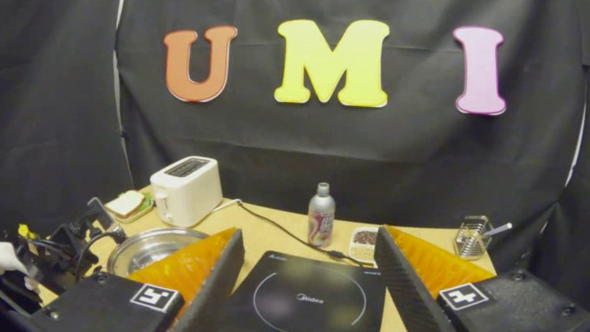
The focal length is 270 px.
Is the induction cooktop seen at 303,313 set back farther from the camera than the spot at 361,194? no
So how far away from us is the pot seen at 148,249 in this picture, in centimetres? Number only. 51.6
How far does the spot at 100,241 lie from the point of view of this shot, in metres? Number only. 0.562
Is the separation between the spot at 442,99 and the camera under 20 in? no
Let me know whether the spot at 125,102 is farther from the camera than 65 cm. yes
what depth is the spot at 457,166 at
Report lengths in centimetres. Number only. 71.1
